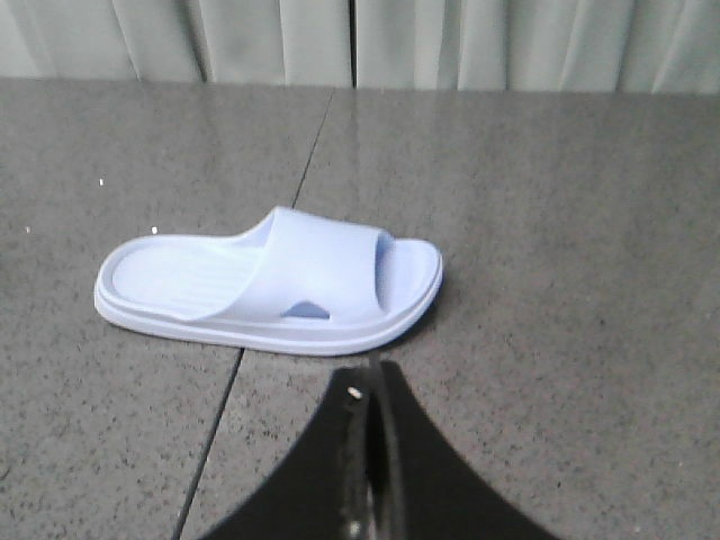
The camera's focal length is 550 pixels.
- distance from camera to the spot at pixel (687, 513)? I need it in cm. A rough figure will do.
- 28 cm
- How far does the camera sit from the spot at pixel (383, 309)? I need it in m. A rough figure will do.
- 0.35 m
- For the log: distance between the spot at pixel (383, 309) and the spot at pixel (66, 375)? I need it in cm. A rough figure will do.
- 20 cm
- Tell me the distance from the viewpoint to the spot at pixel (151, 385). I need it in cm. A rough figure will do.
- 34 cm
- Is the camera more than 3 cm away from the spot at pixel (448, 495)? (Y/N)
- Y
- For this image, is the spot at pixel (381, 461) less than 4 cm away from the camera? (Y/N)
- N
